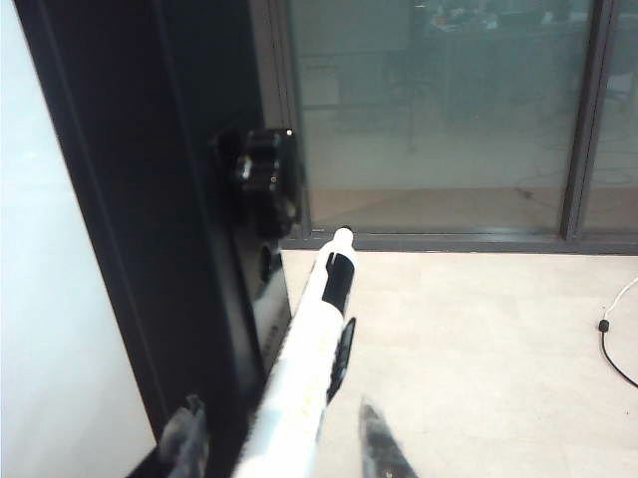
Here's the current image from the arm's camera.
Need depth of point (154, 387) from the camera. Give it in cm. Point (154, 387) sits about 10.6 centimeters away.
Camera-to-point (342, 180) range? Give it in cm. Looks like 192.6 centimeters.
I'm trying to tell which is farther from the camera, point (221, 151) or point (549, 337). Farther: point (549, 337)
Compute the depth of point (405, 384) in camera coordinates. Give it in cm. 131.4 centimeters from the camera.
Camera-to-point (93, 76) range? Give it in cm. Roughly 7.3 centimeters.
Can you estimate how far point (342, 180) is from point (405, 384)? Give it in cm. My estimate is 92.0 centimeters.
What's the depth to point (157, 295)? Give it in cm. The depth is 9.2 centimeters.
